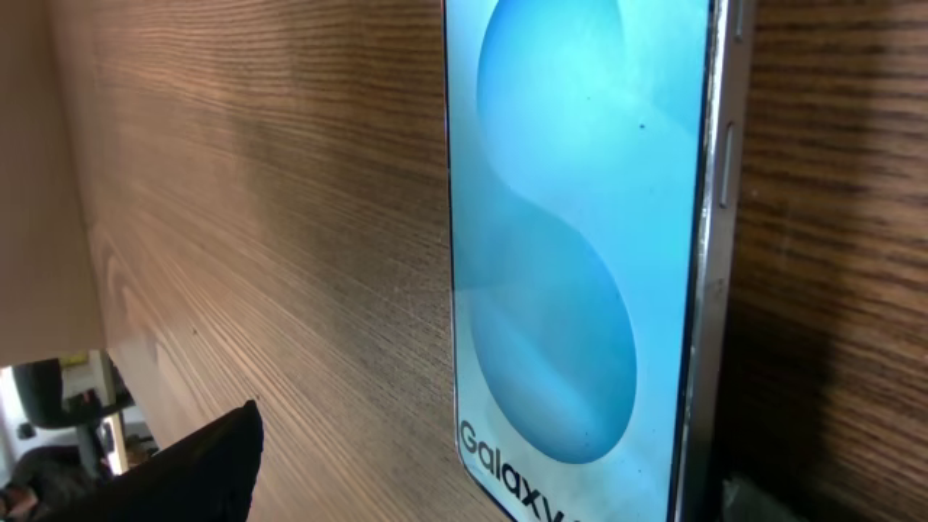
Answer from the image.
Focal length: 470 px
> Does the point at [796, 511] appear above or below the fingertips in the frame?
below
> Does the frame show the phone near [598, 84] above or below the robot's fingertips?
above
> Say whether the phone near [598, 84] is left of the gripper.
nope
